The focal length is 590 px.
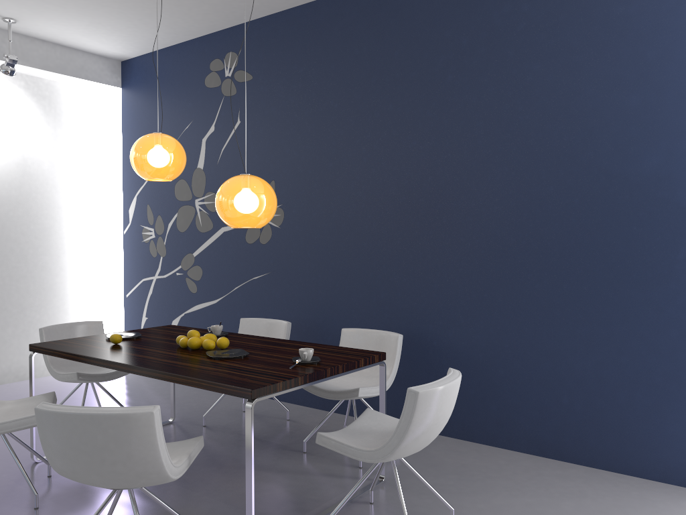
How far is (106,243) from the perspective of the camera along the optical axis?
274 inches

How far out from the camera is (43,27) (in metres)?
5.69

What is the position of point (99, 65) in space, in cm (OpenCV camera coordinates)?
(-268, -211, 654)

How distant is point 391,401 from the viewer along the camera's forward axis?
469 centimetres

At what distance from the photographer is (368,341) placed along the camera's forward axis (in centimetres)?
433

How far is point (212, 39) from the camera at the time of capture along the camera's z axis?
5841 mm

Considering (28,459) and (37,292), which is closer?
(28,459)

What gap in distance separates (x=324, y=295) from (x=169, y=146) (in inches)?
74.4

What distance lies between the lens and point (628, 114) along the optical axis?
11.9ft

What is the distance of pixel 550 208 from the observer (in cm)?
392

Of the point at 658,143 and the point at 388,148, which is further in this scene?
the point at 388,148

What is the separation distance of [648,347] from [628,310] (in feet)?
0.80

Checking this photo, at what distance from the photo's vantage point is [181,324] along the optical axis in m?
6.22

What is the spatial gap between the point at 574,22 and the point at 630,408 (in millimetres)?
2449

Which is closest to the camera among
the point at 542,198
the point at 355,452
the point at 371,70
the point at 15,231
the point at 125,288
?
the point at 355,452

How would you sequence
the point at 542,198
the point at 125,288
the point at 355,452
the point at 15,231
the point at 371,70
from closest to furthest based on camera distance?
the point at 355,452 → the point at 542,198 → the point at 371,70 → the point at 15,231 → the point at 125,288

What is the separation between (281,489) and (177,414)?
1823 millimetres

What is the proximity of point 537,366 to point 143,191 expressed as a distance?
15.1 ft

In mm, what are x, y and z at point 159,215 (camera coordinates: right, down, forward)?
(-1972, -451, 6395)

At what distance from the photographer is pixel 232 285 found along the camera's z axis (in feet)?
18.9

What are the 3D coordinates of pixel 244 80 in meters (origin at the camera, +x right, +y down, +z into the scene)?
(-0.93, -1.66, 5.59)

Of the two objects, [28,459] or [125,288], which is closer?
[28,459]

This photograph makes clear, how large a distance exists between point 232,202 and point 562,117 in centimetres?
220
